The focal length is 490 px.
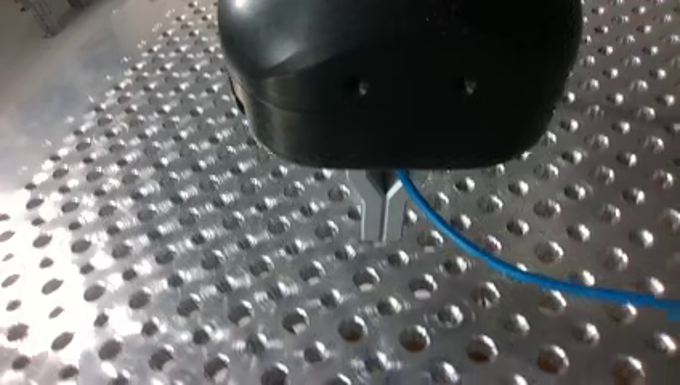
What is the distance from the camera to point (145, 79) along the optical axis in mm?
290

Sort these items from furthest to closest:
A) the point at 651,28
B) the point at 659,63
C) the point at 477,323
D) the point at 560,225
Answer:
the point at 651,28, the point at 659,63, the point at 560,225, the point at 477,323

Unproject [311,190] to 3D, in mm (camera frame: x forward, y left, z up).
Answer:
(206, 14, 7)

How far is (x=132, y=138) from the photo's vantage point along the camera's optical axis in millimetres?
248

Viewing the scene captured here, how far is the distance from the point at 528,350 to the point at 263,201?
117 millimetres

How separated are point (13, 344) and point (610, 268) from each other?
209mm

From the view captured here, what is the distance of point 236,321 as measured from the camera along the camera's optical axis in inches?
6.63

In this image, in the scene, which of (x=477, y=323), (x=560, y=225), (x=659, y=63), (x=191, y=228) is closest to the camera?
(x=477, y=323)

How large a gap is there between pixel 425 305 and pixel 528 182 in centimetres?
6.9

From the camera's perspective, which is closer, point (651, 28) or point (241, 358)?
point (241, 358)

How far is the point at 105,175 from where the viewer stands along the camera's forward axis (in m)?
0.231

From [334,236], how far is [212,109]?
0.372 ft

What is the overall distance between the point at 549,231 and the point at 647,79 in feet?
0.344

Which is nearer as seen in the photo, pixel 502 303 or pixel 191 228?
pixel 502 303

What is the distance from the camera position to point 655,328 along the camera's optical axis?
0.146m

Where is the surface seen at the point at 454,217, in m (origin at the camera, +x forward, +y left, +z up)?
(0.186, -0.042, -0.004)

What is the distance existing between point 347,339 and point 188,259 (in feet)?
0.240

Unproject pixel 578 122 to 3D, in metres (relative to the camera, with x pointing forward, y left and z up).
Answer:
(0.210, -0.100, 0.036)

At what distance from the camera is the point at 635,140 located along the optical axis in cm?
19.9

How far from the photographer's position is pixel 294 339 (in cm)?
16.1

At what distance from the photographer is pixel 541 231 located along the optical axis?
0.576ft

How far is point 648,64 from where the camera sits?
0.753 feet
